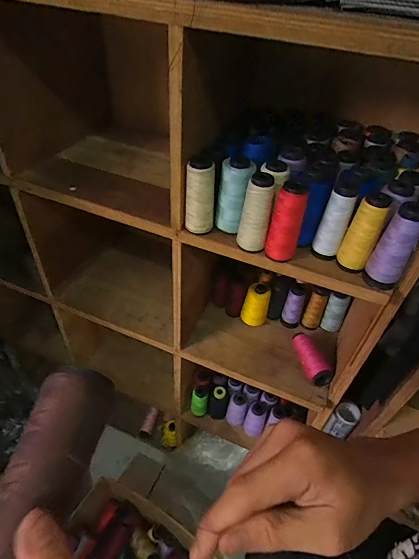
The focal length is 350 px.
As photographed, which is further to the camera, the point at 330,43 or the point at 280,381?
the point at 280,381

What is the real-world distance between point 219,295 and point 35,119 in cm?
50.3

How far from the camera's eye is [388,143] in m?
0.577

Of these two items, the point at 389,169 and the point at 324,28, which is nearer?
the point at 324,28

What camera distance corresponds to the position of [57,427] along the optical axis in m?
0.206

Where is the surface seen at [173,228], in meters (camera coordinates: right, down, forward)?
(-0.058, -0.080, 0.554)

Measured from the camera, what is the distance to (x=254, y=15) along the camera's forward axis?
333mm

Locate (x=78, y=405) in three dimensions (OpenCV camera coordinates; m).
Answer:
(-0.081, 0.078, 0.217)

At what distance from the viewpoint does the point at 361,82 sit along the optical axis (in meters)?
0.517

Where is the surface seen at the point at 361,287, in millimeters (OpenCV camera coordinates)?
(212, 11, 489)

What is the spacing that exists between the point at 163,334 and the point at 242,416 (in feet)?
1.075

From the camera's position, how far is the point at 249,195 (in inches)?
18.27

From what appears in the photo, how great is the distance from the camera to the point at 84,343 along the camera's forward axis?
98.3cm

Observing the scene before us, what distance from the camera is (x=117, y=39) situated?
69.8 centimetres

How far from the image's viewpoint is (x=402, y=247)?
433 millimetres

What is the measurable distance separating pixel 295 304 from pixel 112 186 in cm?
45.8

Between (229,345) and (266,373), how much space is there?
0.335ft

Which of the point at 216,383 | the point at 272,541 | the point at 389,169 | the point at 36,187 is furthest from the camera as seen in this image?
the point at 216,383

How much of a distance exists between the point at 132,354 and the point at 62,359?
0.257 m

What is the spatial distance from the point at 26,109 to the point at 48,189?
137 millimetres

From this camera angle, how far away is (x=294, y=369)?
2.496ft

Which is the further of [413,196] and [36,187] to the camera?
[36,187]

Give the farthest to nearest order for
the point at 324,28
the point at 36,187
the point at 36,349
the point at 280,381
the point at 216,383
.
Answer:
the point at 36,349
the point at 216,383
the point at 280,381
the point at 36,187
the point at 324,28
